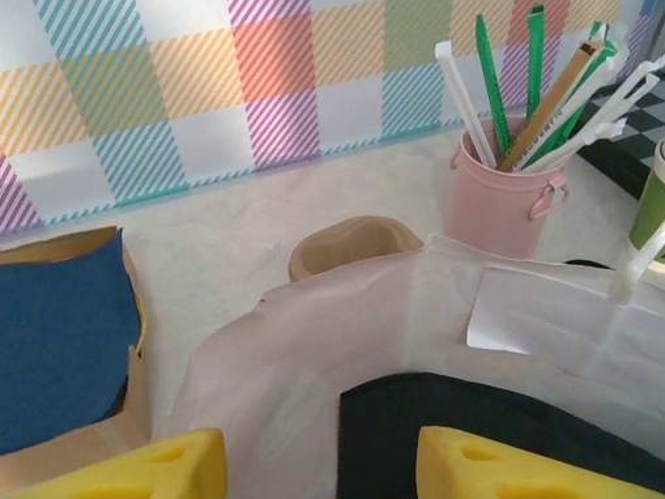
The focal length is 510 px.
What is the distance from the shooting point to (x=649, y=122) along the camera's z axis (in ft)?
2.003

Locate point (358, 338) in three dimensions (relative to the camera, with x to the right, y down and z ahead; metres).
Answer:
(0.009, 0.033, 0.186)

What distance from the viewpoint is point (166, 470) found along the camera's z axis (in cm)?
7.2

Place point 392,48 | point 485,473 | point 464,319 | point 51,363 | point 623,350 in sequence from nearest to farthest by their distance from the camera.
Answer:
1. point 485,473
2. point 623,350
3. point 464,319
4. point 51,363
5. point 392,48

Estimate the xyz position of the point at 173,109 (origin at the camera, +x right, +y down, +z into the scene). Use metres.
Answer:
(-0.178, -0.157, 0.570)

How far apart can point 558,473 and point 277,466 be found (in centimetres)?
14.4

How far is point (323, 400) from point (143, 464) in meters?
0.133

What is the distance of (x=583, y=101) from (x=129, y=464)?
0.425m

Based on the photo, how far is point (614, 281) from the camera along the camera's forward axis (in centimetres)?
15.0

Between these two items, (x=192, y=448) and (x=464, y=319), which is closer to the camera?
(x=192, y=448)

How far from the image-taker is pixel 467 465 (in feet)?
0.241

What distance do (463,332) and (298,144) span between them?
0.507m

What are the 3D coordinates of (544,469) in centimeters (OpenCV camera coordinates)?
(3.0, 3.1, 7.2)

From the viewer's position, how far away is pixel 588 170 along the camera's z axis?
613mm

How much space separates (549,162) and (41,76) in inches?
19.03

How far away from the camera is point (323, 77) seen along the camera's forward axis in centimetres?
61.2

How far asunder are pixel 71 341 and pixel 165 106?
280mm

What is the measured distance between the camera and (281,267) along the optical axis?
1.696 feet

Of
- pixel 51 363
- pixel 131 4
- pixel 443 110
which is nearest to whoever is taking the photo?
pixel 51 363

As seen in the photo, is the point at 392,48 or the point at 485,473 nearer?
the point at 485,473

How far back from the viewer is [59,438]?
334 millimetres

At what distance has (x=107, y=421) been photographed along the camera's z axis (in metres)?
0.341

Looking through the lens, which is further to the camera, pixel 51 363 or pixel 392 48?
pixel 392 48
